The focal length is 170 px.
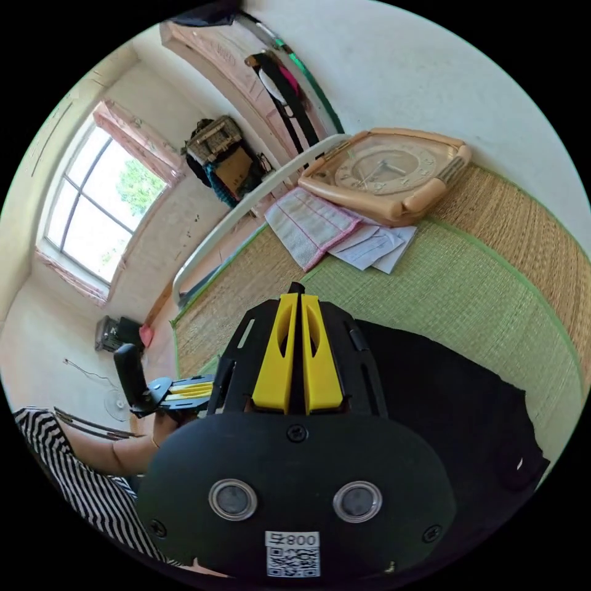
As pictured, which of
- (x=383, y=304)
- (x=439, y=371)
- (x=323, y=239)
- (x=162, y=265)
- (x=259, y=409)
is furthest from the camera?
(x=162, y=265)

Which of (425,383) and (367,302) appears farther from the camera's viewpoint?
(367,302)

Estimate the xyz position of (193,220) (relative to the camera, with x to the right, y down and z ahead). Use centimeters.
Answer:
(-155.9, -118.7, 217.9)

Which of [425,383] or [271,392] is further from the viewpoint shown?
[425,383]

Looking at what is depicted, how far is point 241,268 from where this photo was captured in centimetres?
50.9

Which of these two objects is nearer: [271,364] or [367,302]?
[271,364]

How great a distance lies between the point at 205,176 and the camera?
1.594 metres

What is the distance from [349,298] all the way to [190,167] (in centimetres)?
246.3

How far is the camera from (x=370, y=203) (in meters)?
0.273

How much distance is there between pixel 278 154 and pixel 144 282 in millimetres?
2889

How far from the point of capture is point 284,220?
468mm

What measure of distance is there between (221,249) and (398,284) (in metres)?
2.219

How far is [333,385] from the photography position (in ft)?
0.212

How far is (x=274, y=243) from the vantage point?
1.573ft

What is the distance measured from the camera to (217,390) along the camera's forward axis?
0.062 metres

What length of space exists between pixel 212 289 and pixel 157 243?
2567 mm

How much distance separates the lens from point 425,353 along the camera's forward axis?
0.189 metres

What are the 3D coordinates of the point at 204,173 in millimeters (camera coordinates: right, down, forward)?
(-1089, -1485, 1546)

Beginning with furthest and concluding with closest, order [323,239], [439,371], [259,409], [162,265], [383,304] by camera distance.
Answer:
[162,265] → [323,239] → [383,304] → [439,371] → [259,409]

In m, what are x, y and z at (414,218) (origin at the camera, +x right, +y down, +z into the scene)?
(0.215, -0.150, 0.256)

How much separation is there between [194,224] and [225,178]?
110.5 cm

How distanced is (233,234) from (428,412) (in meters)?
2.339

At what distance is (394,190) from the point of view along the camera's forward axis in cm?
28.1
